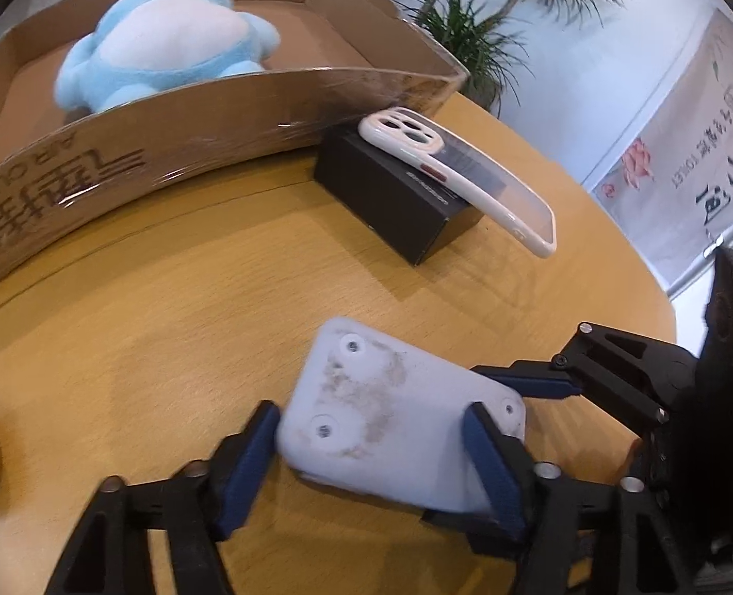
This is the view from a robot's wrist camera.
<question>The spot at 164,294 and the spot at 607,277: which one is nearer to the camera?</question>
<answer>the spot at 164,294</answer>
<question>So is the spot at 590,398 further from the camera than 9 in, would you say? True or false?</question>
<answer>false</answer>
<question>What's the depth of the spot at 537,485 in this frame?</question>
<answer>2.5 in</answer>
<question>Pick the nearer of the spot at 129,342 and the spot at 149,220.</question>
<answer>the spot at 129,342</answer>
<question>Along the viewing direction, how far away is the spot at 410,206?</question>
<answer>6.8 in</answer>
